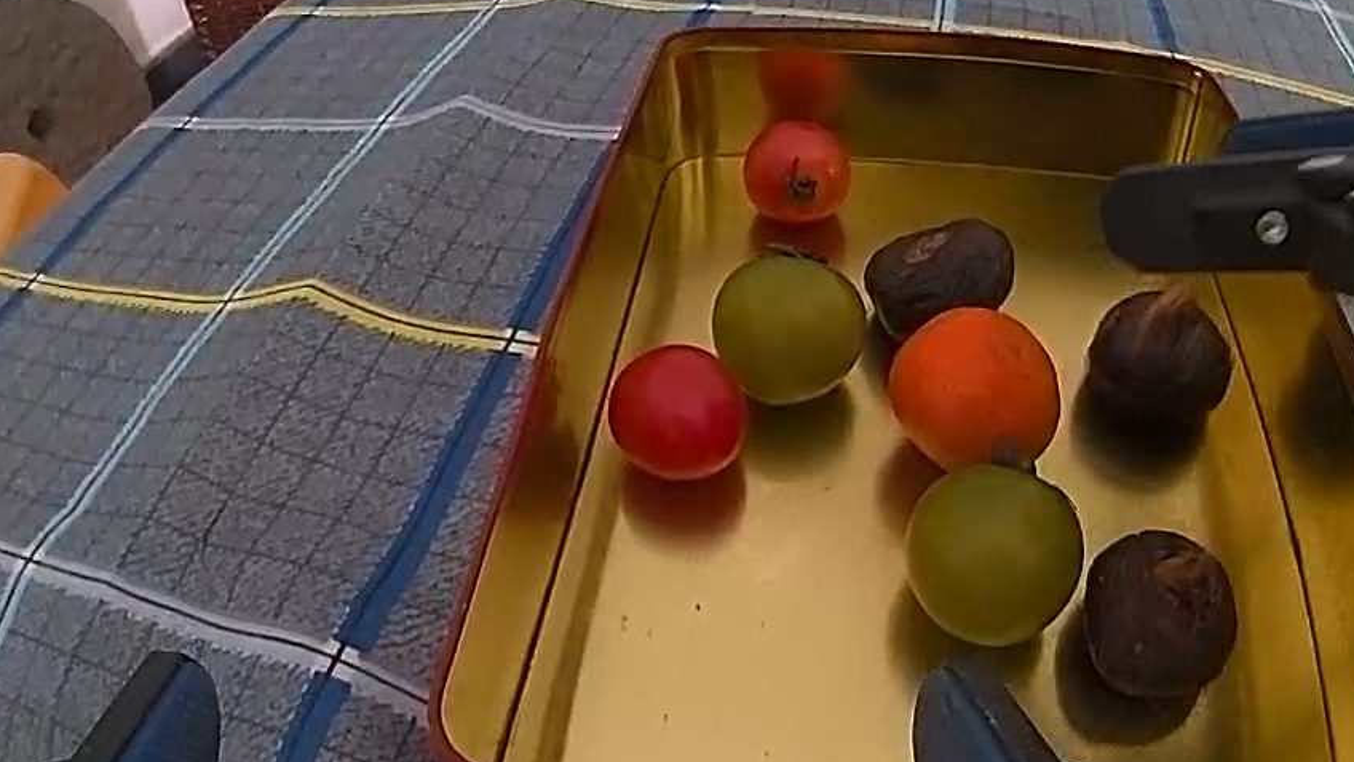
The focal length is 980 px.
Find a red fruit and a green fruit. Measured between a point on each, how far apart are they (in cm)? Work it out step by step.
Red fruit: pixel (677, 403), depth ≈ 21.1 cm
Green fruit: pixel (997, 540), depth ≈ 16.9 cm
Gap across the image ≈ 6.2 cm
Depth gap = 21.1 − 16.9 = 4.2 cm
Total distance = √(gap across the image² + depth gap²) = √(6.2² + 4.2²) = 7.5 cm
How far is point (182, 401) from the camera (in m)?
0.27
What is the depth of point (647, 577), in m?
0.21
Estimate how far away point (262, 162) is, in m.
0.37
